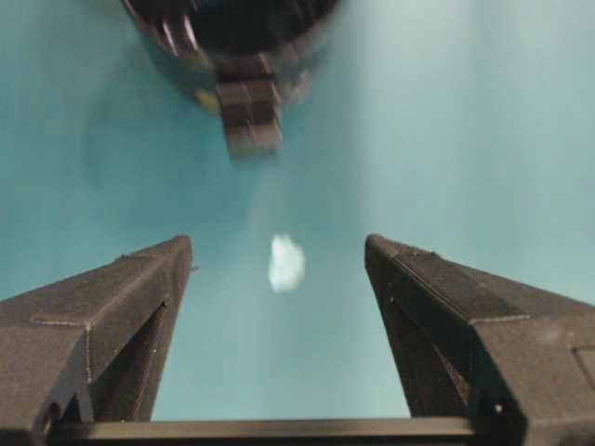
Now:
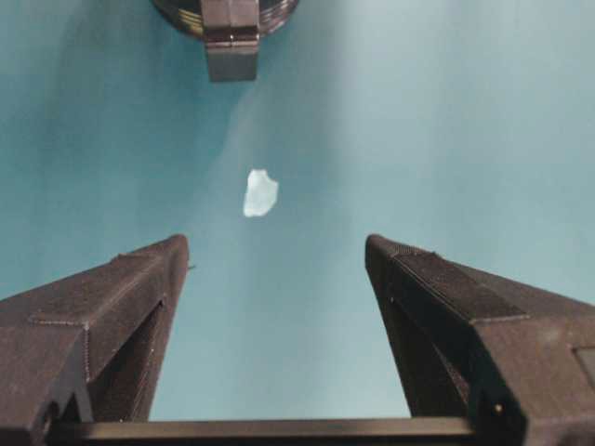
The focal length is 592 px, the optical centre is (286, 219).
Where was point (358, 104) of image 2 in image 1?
[379, 168]
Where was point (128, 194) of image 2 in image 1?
hidden
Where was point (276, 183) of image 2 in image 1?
[301, 252]
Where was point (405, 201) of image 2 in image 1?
hidden
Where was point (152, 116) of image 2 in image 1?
[176, 189]
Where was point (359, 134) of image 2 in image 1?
[381, 198]
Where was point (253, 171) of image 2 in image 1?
[276, 237]
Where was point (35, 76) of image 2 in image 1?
[63, 154]
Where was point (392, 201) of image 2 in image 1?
hidden
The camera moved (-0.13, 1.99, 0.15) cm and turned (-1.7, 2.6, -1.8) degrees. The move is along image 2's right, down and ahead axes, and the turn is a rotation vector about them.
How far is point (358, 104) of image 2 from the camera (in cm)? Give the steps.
Same point in image 1: (379, 168)
Lens distortion: small
Corrected for the turn = (379, 168) rotated by (1.7, -2.6, 1.8) degrees = (354, 153)
Shift in y = 153 − 104 = 49 px
Pixels from centre = 153 − 219 = -66 px
Depth = (focal length × move down − pixels from centre × move ahead) / shift = (592 × 1.99 − (-66) × 0.15) / 49 = (1178.08 − (-9.9)) / 49 = 1187.98 / 49 = 24.2 cm
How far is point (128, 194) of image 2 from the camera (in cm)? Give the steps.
Same point in image 1: hidden, so can't triangulate
Depth ≈ 23.1 cm
